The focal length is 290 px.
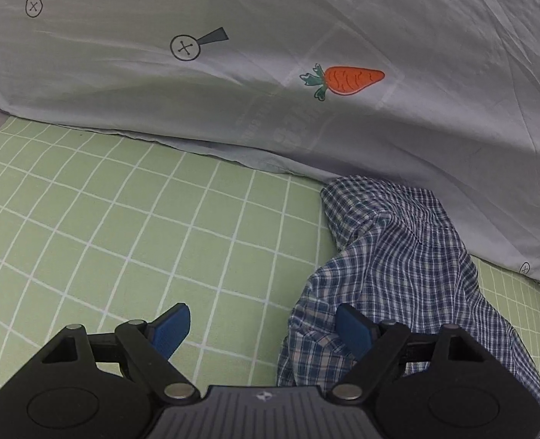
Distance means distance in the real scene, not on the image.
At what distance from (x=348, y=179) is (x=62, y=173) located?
29.2 cm

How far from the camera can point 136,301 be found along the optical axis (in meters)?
0.186

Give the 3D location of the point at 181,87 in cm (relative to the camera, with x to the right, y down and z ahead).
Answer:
(-8.1, -12.3, 23.5)

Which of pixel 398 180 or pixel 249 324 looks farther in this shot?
pixel 398 180

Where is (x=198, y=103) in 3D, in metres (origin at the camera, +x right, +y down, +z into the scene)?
(-0.067, -0.111, 0.250)

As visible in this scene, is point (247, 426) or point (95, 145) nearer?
point (247, 426)

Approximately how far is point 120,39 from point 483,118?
14.03 inches

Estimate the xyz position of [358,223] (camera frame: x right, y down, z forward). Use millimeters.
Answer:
(71, 2, 220)

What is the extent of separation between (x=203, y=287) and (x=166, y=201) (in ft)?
0.283

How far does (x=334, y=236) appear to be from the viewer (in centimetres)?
26.5

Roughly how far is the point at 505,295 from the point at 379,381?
430 millimetres

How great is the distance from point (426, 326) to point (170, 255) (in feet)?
0.762

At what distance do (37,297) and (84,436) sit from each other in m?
0.191

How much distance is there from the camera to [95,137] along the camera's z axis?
0.863 ft

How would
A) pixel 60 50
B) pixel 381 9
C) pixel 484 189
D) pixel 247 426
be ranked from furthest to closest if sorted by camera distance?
pixel 484 189 → pixel 60 50 → pixel 381 9 → pixel 247 426

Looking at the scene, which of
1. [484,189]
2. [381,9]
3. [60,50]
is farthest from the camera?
[484,189]

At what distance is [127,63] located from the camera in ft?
0.702

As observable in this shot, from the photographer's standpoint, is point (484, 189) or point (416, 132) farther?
point (484, 189)

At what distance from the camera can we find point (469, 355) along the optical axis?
0.066 m

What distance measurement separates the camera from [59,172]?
226mm

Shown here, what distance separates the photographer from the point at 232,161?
0.294m

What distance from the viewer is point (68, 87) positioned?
0.230 metres

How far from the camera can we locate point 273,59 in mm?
214
